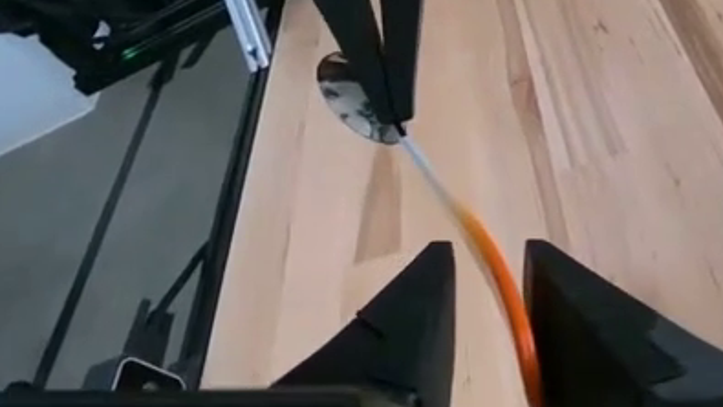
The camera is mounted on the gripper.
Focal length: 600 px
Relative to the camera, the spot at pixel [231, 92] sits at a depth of 247 cm.
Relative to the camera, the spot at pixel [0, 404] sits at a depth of 4 cm.
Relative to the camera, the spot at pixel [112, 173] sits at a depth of 260 cm.
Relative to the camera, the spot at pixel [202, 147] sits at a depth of 233 cm.
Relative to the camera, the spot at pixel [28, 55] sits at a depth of 286 cm.
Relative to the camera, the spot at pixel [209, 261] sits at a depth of 43 cm.
